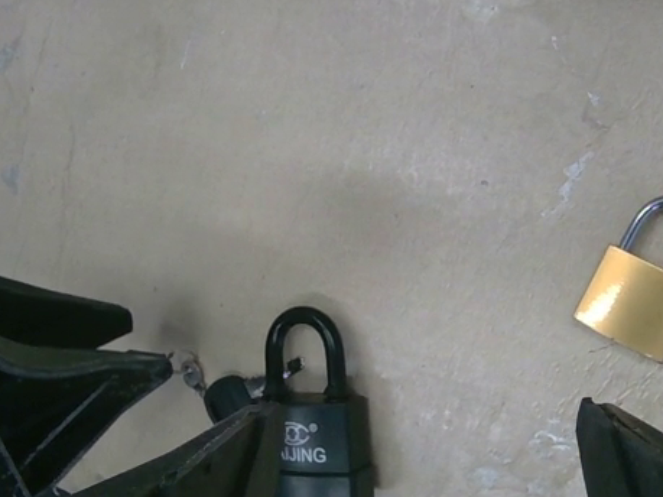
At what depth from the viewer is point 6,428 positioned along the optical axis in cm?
25.2

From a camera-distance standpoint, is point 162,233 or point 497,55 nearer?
point 497,55

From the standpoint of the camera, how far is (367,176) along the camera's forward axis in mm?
279

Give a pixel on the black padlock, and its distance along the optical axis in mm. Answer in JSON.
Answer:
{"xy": [312, 429], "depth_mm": 270}

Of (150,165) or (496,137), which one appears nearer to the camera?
(496,137)

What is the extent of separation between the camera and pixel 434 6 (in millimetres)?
260

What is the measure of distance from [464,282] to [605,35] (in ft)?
0.36

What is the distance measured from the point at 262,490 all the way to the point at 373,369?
157 mm

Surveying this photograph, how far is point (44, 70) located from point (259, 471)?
33.5cm

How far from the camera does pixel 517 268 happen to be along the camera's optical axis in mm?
243

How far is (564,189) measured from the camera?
232mm

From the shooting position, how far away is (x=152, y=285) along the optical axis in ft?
1.16

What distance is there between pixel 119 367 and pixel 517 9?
22.1 centimetres

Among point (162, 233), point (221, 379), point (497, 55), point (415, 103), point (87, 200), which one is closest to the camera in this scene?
point (497, 55)

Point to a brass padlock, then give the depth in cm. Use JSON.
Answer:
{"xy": [644, 294], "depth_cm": 20.6}

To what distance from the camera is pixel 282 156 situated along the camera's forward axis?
30.4 centimetres

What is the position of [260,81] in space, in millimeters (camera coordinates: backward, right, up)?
(-309, -32, 78)

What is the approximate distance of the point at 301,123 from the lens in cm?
29.8

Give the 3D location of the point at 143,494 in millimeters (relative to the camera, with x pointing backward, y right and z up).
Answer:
(-85, -24, -32)
